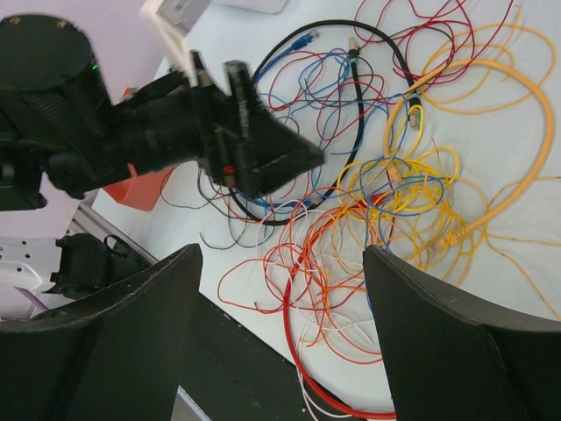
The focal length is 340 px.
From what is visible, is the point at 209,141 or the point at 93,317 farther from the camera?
the point at 209,141

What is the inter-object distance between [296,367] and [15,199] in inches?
12.30

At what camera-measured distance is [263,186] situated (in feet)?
0.896

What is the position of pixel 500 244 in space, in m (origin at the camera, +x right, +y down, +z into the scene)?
(0.202, 0.029, 0.317)

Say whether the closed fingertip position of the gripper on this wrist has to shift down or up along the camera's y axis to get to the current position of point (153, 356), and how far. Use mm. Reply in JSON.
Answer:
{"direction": "down", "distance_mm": 24}

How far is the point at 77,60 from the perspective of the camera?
178mm

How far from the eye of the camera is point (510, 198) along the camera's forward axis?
0.315 metres

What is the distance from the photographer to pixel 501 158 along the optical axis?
0.336 meters

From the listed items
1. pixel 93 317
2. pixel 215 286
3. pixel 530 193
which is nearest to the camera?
pixel 93 317

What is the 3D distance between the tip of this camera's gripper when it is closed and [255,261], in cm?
32.1

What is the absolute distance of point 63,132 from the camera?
0.196 m

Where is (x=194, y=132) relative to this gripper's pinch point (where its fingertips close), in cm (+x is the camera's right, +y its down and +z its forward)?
(-6.7, -7.7, 10.8)

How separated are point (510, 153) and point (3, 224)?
0.858 meters

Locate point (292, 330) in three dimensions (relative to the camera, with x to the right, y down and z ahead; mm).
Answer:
(9, 140, 407)

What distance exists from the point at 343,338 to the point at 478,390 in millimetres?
327

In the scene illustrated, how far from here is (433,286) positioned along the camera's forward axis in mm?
94

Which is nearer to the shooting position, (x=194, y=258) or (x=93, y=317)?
(x=93, y=317)

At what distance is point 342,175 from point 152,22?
268mm

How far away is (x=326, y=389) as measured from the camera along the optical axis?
1.205 feet

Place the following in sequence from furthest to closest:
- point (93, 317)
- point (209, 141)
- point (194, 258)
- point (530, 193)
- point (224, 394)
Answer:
1. point (224, 394)
2. point (530, 193)
3. point (209, 141)
4. point (194, 258)
5. point (93, 317)

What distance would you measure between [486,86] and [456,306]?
369mm

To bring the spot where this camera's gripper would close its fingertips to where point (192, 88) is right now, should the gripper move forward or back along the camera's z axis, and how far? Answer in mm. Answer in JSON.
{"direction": "forward", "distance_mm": 88}

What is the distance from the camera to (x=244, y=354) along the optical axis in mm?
430

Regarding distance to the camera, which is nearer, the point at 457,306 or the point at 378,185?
the point at 457,306

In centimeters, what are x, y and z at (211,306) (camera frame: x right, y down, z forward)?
(-10.2, 13.2, 48.2)

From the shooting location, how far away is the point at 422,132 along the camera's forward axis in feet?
1.272

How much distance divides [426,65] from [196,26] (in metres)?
0.513
